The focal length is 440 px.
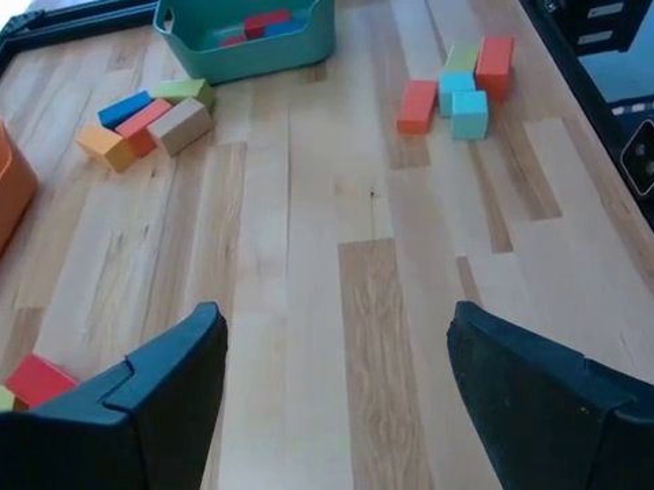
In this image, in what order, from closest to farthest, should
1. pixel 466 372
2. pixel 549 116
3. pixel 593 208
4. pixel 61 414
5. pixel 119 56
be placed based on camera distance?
pixel 61 414 → pixel 466 372 → pixel 593 208 → pixel 549 116 → pixel 119 56

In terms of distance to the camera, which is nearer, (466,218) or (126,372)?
(126,372)

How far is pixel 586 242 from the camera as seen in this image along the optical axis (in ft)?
1.144

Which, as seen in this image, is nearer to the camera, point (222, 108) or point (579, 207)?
point (579, 207)

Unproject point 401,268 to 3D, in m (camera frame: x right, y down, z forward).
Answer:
(0.058, 0.019, 0.356)

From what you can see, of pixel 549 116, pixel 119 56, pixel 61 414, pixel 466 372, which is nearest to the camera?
pixel 61 414

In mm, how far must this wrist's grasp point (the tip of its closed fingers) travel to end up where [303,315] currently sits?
237

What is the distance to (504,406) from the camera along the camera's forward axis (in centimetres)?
8.3

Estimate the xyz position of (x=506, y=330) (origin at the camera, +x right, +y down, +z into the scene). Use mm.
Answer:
(36, 17, 90)

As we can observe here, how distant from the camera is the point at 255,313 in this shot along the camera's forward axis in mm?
349

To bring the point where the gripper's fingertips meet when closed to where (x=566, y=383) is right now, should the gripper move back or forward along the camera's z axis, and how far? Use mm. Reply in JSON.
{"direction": "back", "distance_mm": 42}

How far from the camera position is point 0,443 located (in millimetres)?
34

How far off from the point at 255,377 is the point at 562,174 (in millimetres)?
304

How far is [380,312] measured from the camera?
0.337m

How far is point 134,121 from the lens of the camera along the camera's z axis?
1.535 ft

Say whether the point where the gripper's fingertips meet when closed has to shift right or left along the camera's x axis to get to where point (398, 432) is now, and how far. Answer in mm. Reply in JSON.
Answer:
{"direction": "right", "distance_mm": 44}

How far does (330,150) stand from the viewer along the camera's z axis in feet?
1.454

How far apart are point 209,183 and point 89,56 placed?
372 mm

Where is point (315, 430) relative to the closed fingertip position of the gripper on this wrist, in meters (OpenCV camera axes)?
(-0.010, 0.104, 0.183)

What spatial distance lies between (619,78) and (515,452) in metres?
1.847

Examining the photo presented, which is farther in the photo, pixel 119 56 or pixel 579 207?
pixel 119 56

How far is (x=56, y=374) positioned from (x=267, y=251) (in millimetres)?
189

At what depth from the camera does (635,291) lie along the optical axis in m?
0.322

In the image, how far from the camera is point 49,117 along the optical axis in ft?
1.817

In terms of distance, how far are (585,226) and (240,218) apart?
0.286 meters

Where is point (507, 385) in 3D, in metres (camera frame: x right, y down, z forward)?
(0.033, 0.026, 0.083)

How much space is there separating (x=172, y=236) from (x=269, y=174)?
111mm
